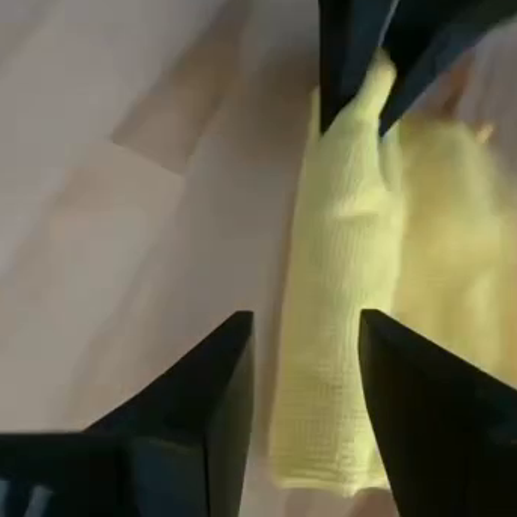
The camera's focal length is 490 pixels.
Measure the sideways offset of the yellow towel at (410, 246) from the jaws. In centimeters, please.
Right 4 cm
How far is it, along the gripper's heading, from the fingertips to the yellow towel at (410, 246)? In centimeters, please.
7 cm
